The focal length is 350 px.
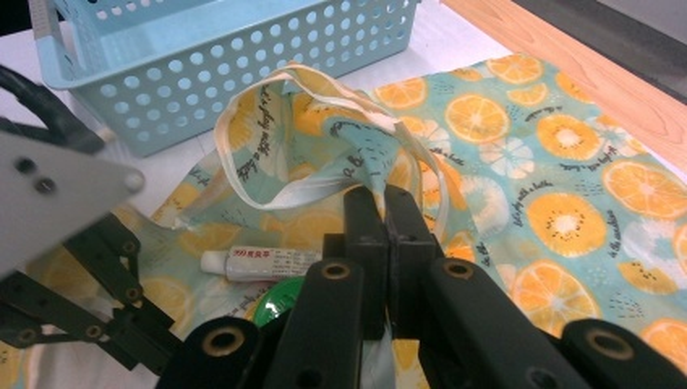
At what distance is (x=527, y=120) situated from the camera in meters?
0.28

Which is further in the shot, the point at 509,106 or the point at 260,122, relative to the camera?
the point at 509,106

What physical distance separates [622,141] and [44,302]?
37.1 centimetres

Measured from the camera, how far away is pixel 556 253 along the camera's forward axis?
224mm

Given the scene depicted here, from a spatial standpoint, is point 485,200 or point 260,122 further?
point 485,200

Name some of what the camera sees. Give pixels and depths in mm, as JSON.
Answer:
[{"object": "white tube", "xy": [260, 263], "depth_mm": 211}]

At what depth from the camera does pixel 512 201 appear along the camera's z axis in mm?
246

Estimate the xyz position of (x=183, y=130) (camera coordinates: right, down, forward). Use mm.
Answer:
(-129, -51, 284)

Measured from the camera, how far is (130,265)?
6.88 inches

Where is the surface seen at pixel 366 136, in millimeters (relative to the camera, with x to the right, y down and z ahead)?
(8, -20, 123)

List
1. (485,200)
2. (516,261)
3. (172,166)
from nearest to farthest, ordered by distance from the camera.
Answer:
(516,261) → (485,200) → (172,166)

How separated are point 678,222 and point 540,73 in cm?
15.5

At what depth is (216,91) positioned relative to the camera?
0.27 metres

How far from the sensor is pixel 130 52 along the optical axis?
14.15 inches

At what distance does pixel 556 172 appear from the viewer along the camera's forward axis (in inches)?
10.09

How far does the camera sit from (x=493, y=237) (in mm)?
232

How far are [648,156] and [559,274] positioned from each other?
127mm

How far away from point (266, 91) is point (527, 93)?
25.5cm
